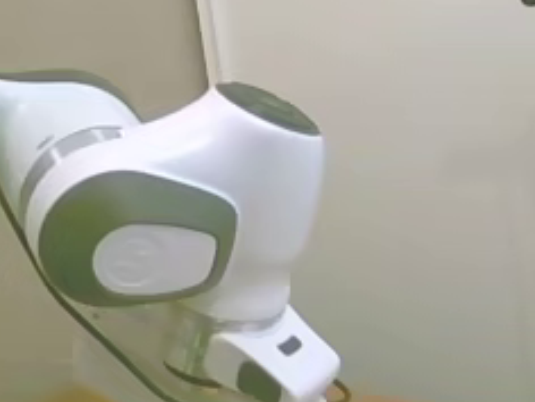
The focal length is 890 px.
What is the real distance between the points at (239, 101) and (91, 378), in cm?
25.5
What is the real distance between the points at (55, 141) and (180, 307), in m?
0.128
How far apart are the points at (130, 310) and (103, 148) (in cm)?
16.7
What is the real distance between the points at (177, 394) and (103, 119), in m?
0.201
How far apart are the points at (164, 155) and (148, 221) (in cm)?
4.1
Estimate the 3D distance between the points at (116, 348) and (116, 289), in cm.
15.6
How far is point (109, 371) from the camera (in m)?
0.641
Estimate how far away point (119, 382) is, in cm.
63.9
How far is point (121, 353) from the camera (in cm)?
63.4
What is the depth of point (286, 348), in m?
0.573
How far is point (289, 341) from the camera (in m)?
0.580
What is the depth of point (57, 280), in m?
0.491
